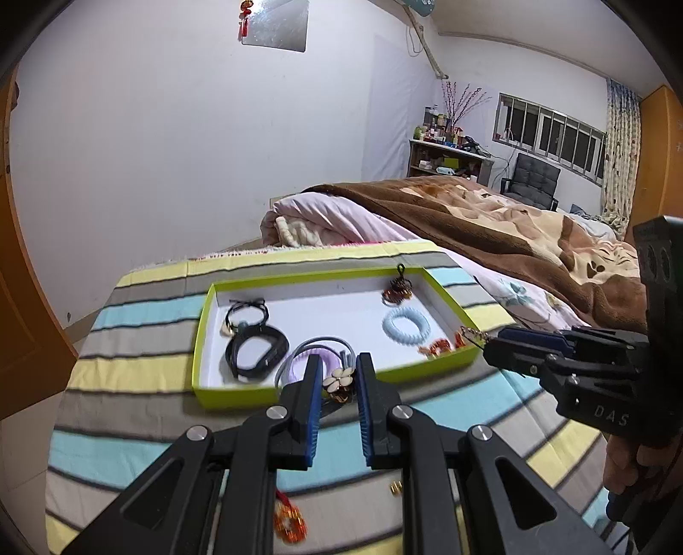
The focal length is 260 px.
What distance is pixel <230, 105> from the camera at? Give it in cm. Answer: 91.1 cm.
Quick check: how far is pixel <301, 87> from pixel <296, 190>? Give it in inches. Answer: 24.8 in.
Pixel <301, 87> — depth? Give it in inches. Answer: 43.5 in.
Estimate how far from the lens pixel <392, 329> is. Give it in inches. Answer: 11.1 in.
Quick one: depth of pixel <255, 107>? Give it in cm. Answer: 100.4 cm.
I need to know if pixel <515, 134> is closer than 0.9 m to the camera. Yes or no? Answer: No.
